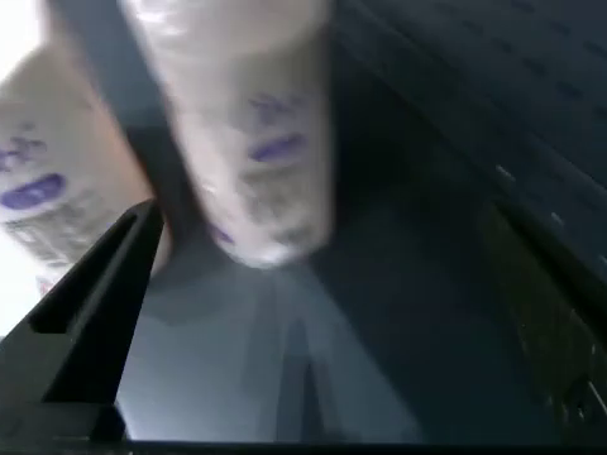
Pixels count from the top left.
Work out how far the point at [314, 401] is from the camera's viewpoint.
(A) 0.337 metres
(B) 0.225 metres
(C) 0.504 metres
(B)
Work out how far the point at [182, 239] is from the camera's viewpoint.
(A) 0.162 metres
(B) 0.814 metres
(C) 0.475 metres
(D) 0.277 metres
(D)
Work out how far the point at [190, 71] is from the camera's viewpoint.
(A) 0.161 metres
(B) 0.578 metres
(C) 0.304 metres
(A)
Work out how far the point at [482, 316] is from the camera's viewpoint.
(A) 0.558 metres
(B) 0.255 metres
(B)
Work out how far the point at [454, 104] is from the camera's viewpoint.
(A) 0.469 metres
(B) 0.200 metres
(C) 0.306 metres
(C)
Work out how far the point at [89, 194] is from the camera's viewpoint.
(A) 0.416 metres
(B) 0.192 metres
(B)
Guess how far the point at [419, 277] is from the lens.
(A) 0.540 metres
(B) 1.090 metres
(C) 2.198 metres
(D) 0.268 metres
(D)
